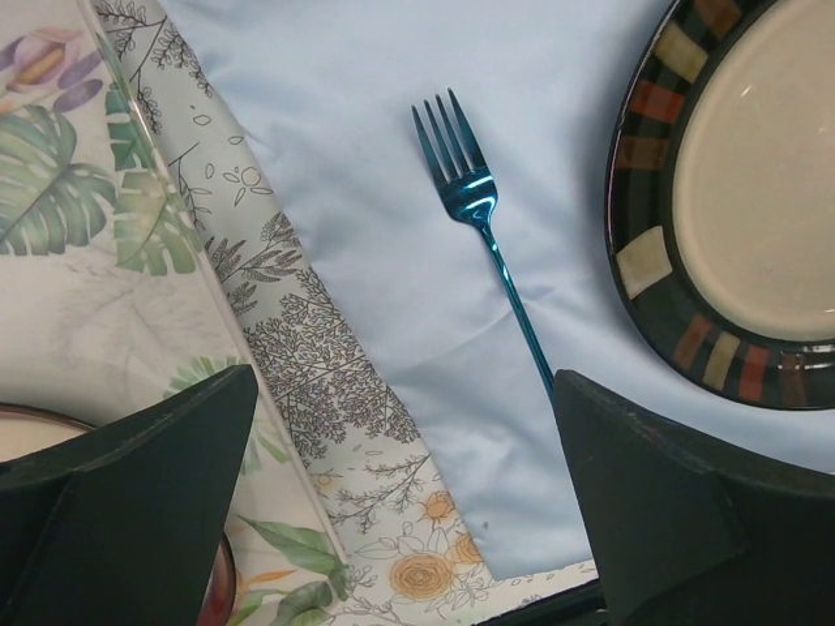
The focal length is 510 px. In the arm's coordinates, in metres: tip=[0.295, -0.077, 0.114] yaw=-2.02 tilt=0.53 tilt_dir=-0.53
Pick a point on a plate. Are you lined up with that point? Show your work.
Plate: at (720, 202)
Spot straight below the gripper: (395, 286)
Gap right in the picture ≈ 0.141 m
Gap up in the picture ≈ 0.040 m
Picture right, in the arm's axes = (cos(yaw), sin(yaw)) = (cos(-2.02), sin(-2.02)) = (-0.434, -0.901)
Picture up, in the arm's axes = (-sin(yaw), cos(yaw)) = (0.901, -0.434)
Move = gap right * picture right + gap up * picture up = 0.141 * (-0.434, -0.901) + 0.040 * (0.901, -0.434) = (-0.025, -0.144) m
Target = tip + move = (0.295, -0.077) + (-0.025, -0.144) = (0.270, -0.221) m
Length of the move = sqrt((-0.025)^2 + (-0.144)^2) = 0.146 m
Lined up (within 0.02 m)? 0.146 >= 0.02, so no
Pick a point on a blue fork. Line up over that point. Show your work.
Blue fork: at (465, 183)
Spot straight below the gripper: (395, 286)
Gap right in the picture ≈ 0.030 m
Gap up in the picture ≈ 0.047 m
Picture right, in the arm's axes = (cos(yaw), sin(yaw)) = (cos(-2.02), sin(-2.02)) = (-0.434, -0.901)
Picture up, in the arm's axes = (-sin(yaw), cos(yaw)) = (0.901, -0.434)
Move = gap right * picture right + gap up * picture up = 0.030 * (-0.434, -0.901) + 0.047 * (0.901, -0.434) = (0.029, -0.047) m
Target = tip + move = (0.295, -0.077) + (0.029, -0.047) = (0.324, -0.124) m
Length of the move = sqrt(0.029^2 + (-0.047)^2) = 0.055 m
Lined up before the move (within 0.02 m)? 0.055 >= 0.02, so no
